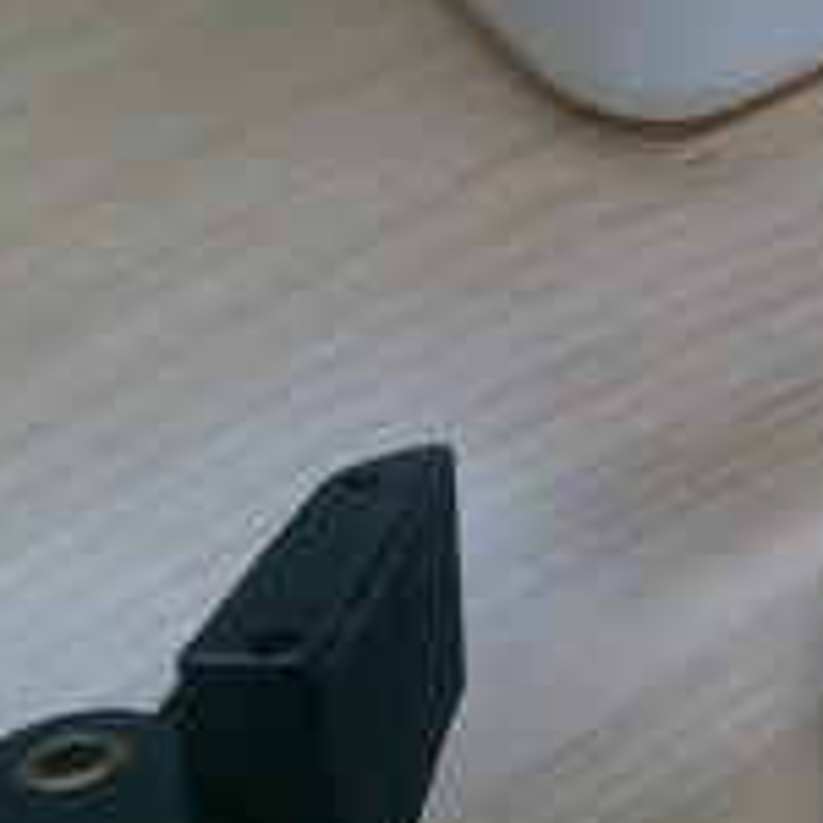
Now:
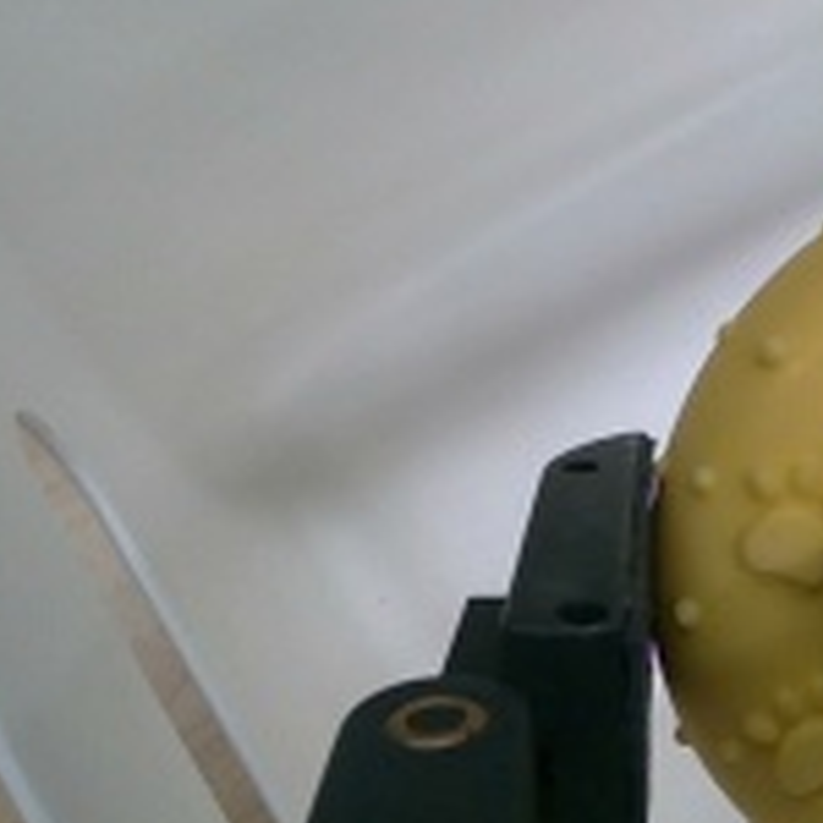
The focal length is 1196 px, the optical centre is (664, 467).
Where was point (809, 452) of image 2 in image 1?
moved
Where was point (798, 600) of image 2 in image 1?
moved
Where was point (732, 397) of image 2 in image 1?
moved
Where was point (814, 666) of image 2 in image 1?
moved
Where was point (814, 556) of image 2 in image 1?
moved
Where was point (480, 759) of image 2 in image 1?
on the gripper
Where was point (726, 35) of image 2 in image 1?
out of view
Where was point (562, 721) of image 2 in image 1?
on the gripper
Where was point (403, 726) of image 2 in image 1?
on the gripper
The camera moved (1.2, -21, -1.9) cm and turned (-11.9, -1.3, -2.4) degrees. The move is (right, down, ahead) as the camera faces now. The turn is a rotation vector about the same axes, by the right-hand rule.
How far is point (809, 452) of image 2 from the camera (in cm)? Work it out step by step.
In image 1: it moved, so can't triangulate
Estimated depth ≈ 9.3 cm
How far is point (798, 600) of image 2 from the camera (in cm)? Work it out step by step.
In image 1: it moved, so can't triangulate
Estimated depth ≈ 9.5 cm
